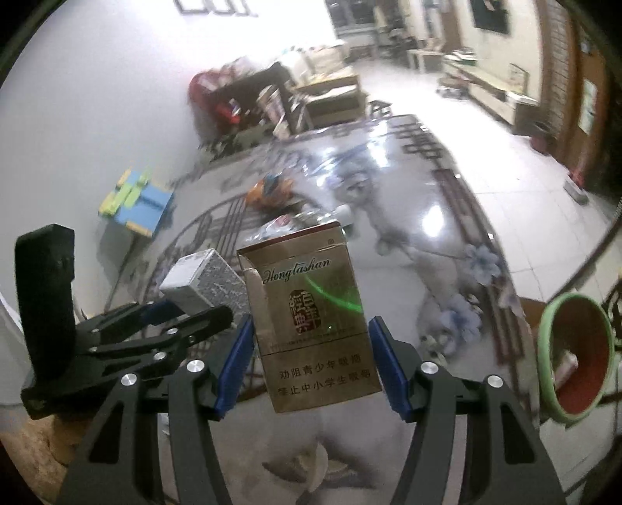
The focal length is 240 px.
(1) What distance separates the gold cigarette pack from the camera? Report lengths in meters.
Solution: 0.103
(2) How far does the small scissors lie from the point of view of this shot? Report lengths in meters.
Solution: not visible
